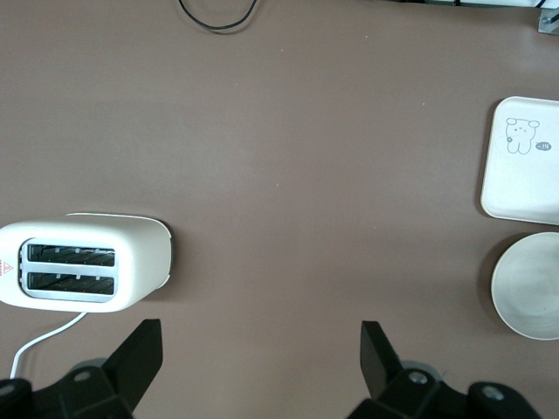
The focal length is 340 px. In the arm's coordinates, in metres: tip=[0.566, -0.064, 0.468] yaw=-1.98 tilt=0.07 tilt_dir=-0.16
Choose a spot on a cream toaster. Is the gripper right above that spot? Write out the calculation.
Cream toaster: at (84, 275)
Spot straight below the gripper: (282, 242)
Gap right in the image ≈ -0.286 m
Gap up in the image ≈ -0.028 m
Image right, in the arm's axes = (cos(yaw), sin(yaw)) = (cos(-1.98), sin(-1.98)) = (-0.398, -0.917)
Image up, in the arm's axes = (-sin(yaw), cos(yaw)) = (0.917, -0.398)
Move = gap right × image right + gap up × image up = -0.286 × (-0.398, -0.917) + (-0.028) × (0.917, -0.398) = (0.088, 0.273) m
Goal = tip + move = (0.566, -0.064) + (0.088, 0.273) = (0.654, 0.209) m
Distance to move = √(0.088² + 0.273²) = 0.287 m
Lined up (within 0.02 m)? 0.287 ≥ 0.02, so no
